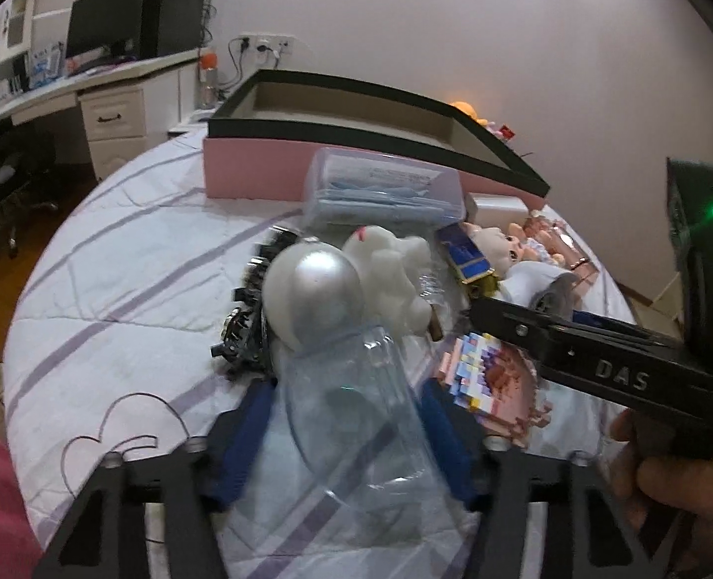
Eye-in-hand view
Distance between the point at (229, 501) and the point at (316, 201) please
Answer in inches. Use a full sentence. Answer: A string stretched from the point at (229, 501) to the point at (316, 201) would measure 5.4 inches.
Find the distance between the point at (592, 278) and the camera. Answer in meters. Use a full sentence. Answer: From the viewpoint of this photo, the point at (592, 278) is 0.197 meters away.
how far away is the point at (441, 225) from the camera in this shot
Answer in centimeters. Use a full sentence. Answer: Measured from the camera, the point at (441, 225) is 18.6 centimeters away.
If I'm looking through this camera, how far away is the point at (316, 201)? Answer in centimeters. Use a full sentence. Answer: Seen from the camera, the point at (316, 201) lies at a depth of 15.3 centimeters.
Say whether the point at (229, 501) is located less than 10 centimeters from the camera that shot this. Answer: yep
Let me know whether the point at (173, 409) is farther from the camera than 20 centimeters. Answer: nope
